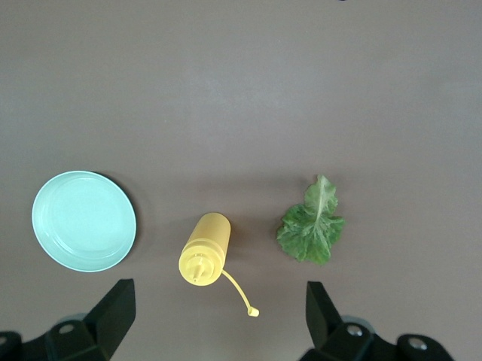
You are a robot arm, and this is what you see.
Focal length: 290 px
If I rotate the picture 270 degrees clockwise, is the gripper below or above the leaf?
below
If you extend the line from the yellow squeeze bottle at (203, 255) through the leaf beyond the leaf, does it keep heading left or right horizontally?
right
